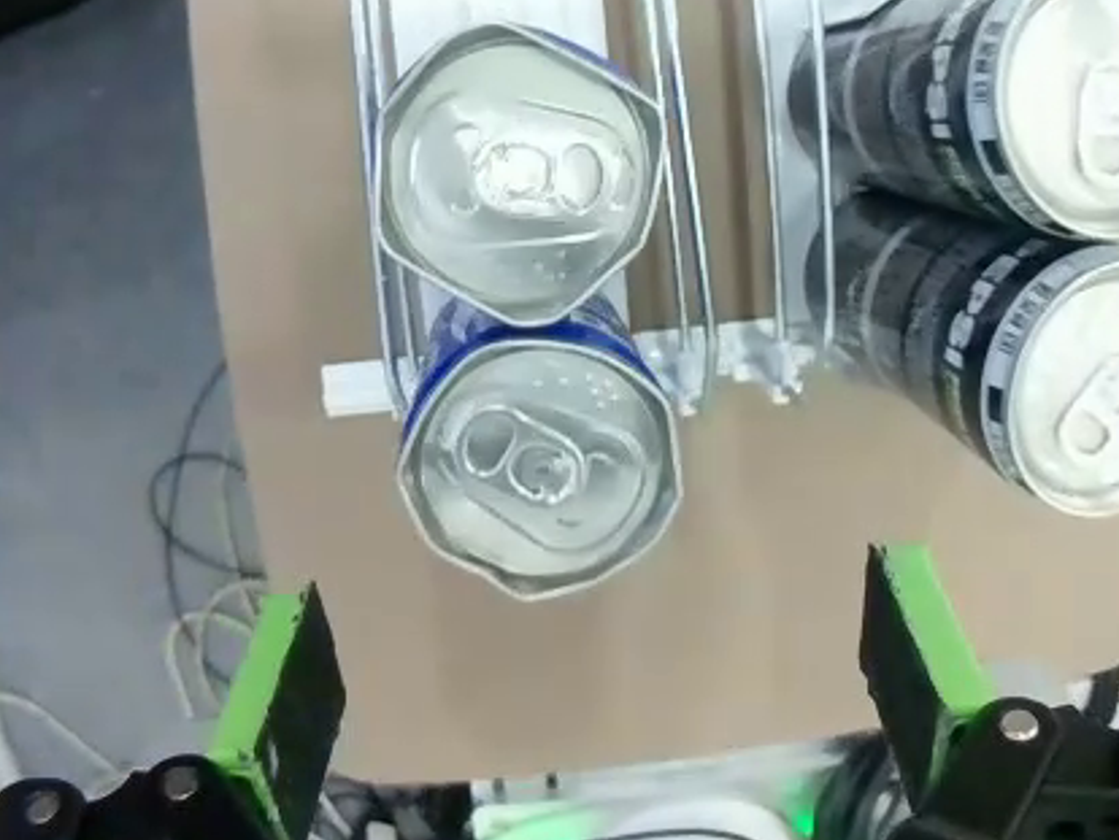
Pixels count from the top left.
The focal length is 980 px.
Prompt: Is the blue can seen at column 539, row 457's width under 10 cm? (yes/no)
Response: yes

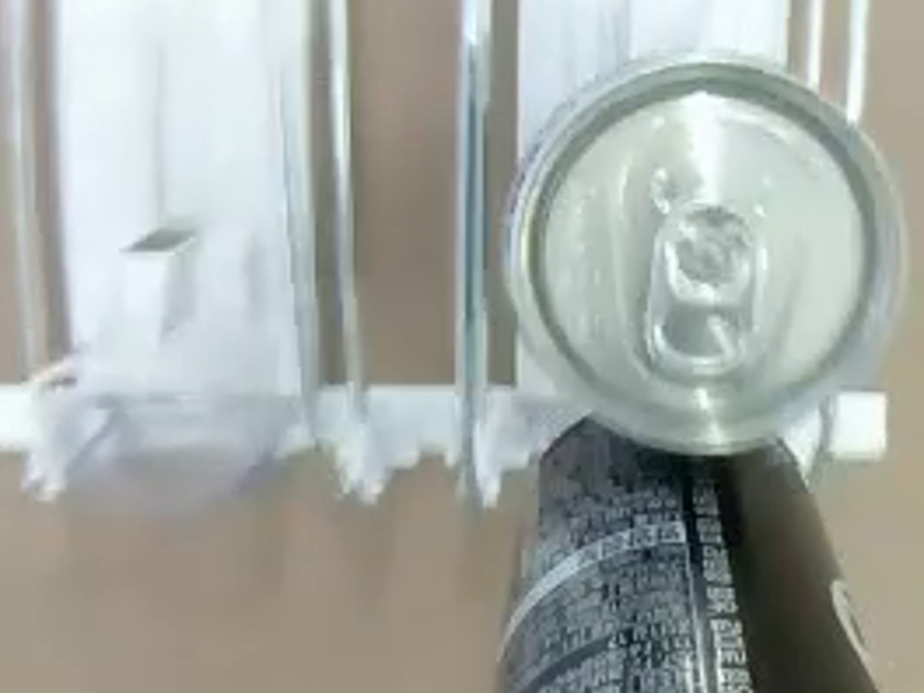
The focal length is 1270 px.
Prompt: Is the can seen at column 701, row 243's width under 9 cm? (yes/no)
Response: yes

